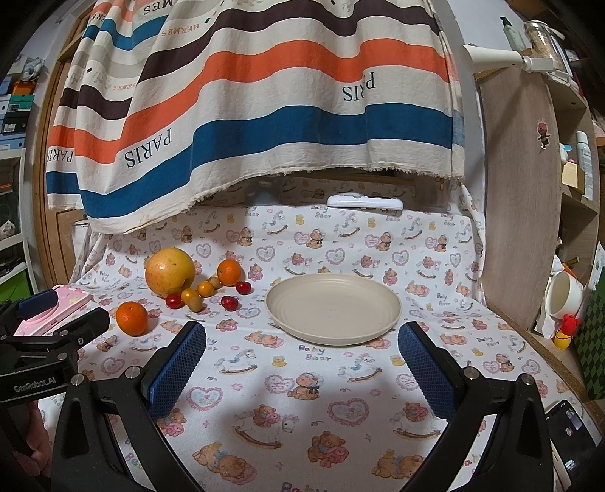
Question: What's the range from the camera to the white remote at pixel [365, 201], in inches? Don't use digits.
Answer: Sixteen inches.

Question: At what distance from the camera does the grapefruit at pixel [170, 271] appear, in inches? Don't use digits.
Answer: Thirteen inches.

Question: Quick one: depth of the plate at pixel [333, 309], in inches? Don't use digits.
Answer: Thirteen inches.

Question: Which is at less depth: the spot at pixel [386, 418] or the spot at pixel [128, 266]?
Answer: The spot at pixel [386, 418].

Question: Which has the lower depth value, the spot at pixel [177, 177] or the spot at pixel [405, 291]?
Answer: The spot at pixel [177, 177].

